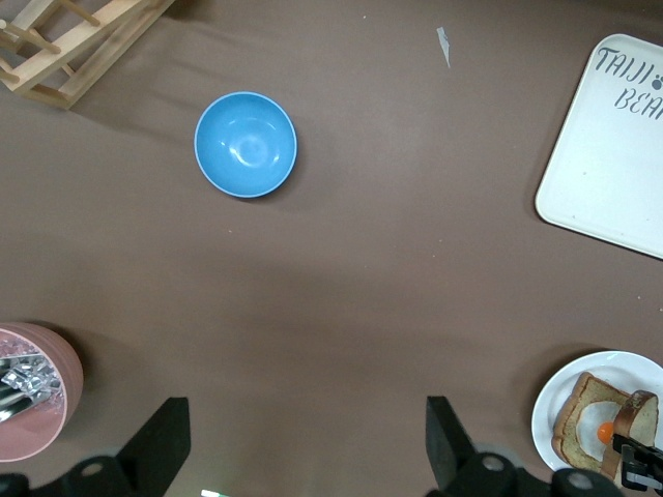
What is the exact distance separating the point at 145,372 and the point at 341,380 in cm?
30.8

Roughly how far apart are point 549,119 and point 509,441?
0.495 metres

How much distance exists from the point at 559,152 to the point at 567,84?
92mm

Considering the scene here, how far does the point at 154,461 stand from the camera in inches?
4.79

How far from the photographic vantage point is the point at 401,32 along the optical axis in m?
0.538

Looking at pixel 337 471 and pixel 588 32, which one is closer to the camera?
pixel 588 32

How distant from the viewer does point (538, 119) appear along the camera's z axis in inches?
21.79

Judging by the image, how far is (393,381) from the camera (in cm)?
62.2

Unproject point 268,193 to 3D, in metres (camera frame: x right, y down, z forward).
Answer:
(-0.095, -0.086, 0.578)

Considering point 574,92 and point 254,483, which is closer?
point 574,92

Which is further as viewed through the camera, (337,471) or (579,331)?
(337,471)

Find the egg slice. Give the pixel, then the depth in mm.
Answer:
[593,422], 583 mm

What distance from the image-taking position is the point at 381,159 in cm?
56.6

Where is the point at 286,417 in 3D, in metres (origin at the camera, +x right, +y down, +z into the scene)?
(-0.077, 0.262, 0.635)

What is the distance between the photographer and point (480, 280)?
594 millimetres

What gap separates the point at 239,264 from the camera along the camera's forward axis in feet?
1.952

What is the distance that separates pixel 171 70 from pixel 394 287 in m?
0.439

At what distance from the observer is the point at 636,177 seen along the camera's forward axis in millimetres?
562
